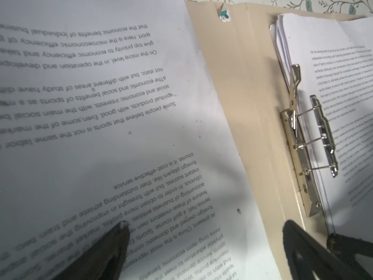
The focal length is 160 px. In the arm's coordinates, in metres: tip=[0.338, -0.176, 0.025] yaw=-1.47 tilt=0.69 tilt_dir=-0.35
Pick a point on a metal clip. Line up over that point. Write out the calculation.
Metal clip: at (327, 133)
Going straight down, the gripper lands at: (196, 221)
Gap right in the image ~ 0.133 m
Gap up in the image ~ 0.066 m
Image right, in the arm's axes = (cos(yaw), sin(yaw)) = (cos(-1.47), sin(-1.47)) = (0.101, -0.995)
Image up, in the arm's axes = (-sin(yaw), cos(yaw)) = (0.995, 0.101)
Move = gap right * image right + gap up * image up = 0.133 * (0.101, -0.995) + 0.066 * (0.995, 0.101) = (0.079, -0.126) m
New position = tip + move = (0.338, -0.176) + (0.079, -0.126) = (0.417, -0.302) m
Distance to move = sqrt(0.079**2 + (-0.126)**2) = 0.149 m
Lined up before moving (within 0.02 m)? 0.149 >= 0.02, so no
